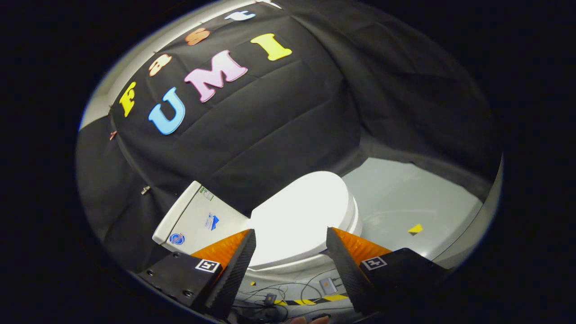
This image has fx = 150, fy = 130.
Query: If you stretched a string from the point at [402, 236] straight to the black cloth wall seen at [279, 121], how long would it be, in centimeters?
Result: 102.2
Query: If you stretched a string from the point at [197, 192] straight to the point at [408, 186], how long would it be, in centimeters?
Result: 109.5
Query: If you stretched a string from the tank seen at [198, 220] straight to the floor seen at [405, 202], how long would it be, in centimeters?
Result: 98.8
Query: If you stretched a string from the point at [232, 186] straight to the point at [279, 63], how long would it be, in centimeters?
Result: 101.6
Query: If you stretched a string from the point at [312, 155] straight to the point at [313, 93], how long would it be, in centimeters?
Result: 48.1
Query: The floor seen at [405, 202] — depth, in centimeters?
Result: 62.2
